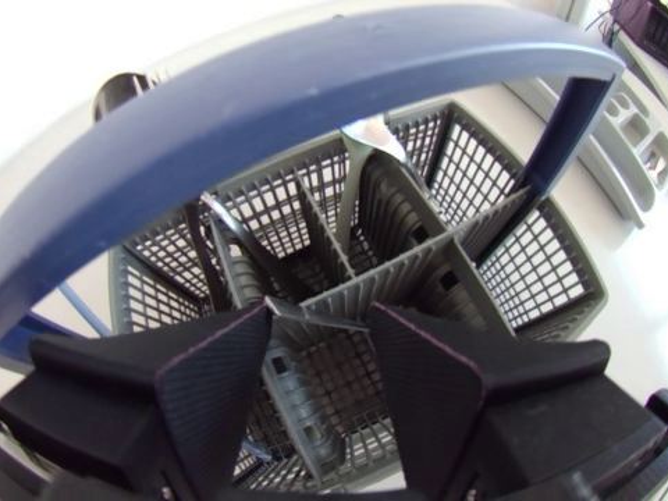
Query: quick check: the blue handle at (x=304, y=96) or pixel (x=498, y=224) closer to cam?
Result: The blue handle at (x=304, y=96).
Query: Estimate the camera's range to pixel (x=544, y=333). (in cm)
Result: 14 centimeters.
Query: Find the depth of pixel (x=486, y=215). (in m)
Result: 0.14 meters.
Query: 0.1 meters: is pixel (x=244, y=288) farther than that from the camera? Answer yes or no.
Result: Yes.
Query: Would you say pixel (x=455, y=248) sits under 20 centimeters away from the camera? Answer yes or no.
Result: Yes.
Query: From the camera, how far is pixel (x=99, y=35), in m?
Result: 0.32 meters.
